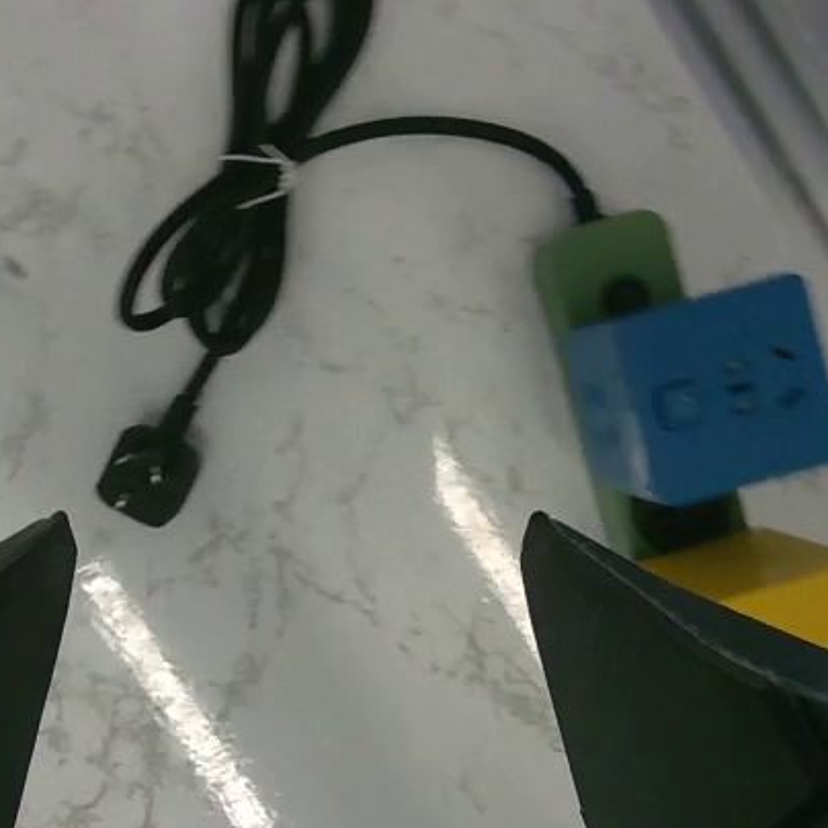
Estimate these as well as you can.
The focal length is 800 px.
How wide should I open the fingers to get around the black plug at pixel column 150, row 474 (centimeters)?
About 3.4 centimeters, judging by the image.
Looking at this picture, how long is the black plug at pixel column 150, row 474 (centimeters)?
It's about 5.3 centimeters long.
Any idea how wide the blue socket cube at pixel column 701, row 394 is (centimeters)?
The blue socket cube at pixel column 701, row 394: about 7.8 centimeters.
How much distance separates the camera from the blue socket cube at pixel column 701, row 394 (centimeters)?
I'd estimate 23.7 centimeters.
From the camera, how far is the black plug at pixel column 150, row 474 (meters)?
It's 0.320 meters away.
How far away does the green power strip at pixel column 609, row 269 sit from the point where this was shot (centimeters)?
Somewhere near 29.7 centimeters.
